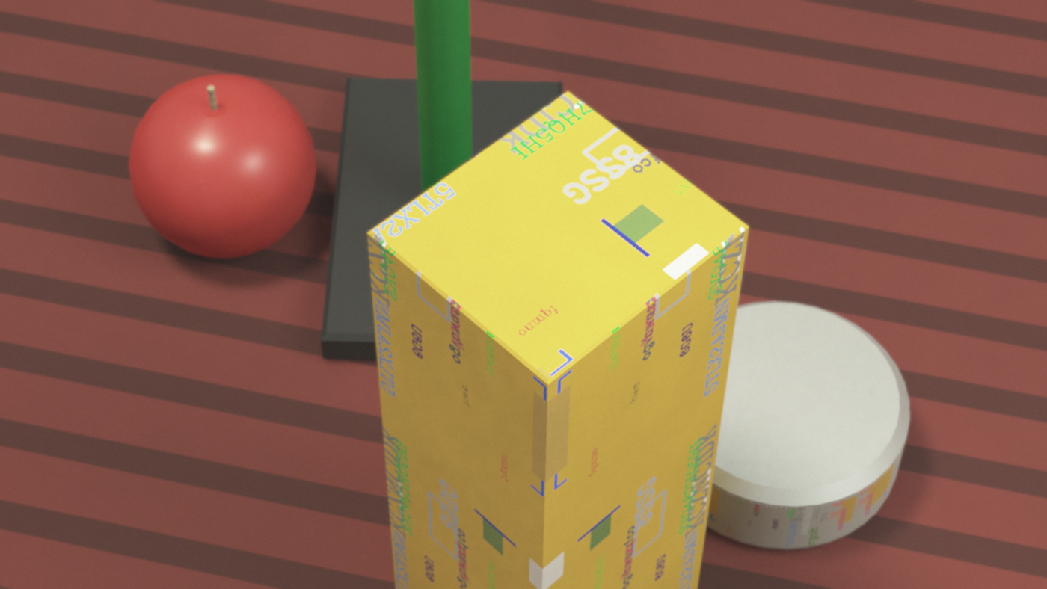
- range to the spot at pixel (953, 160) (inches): 32.4
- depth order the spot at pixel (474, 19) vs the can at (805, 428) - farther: spot at pixel (474, 19)
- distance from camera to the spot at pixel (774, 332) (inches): 28.5
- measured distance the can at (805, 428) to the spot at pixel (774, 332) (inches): 1.6
